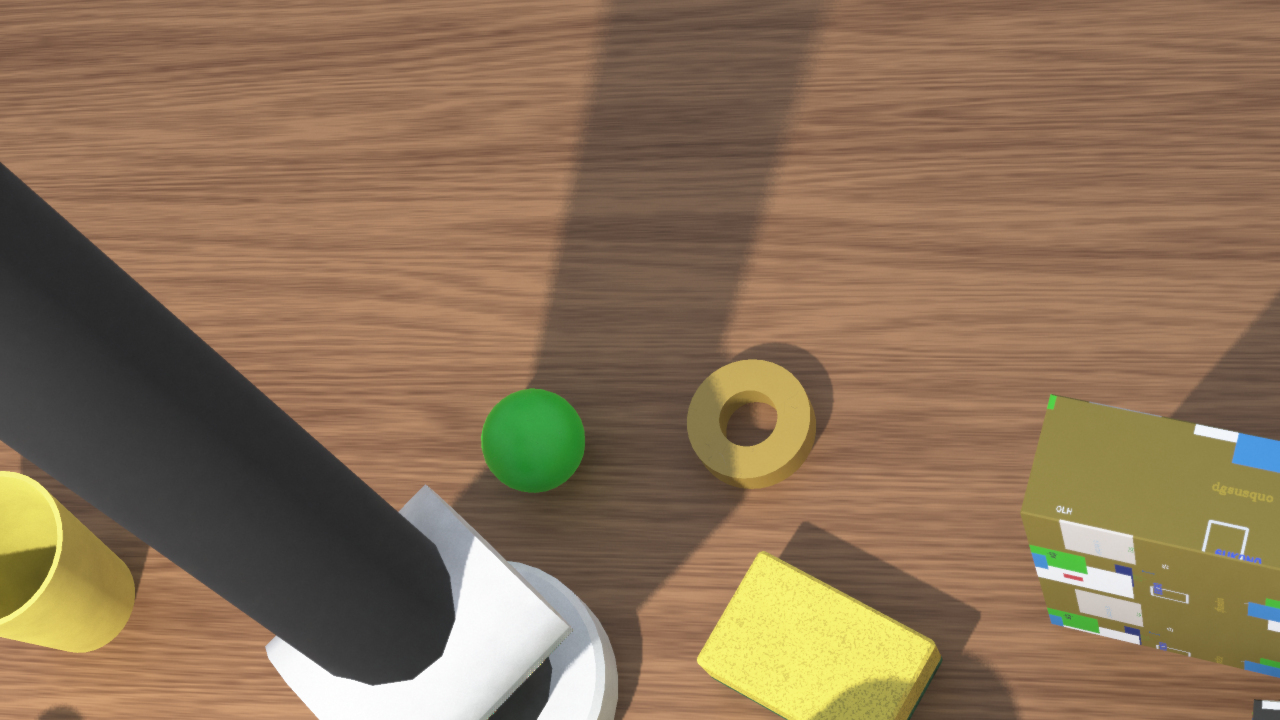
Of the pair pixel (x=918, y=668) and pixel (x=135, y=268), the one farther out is pixel (x=135, y=268).
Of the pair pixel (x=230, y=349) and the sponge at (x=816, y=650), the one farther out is pixel (x=230, y=349).
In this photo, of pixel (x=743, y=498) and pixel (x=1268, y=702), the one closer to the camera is pixel (x=1268, y=702).
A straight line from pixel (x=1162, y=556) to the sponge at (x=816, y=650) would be 225 mm long.
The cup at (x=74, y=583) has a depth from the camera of 1141 mm.
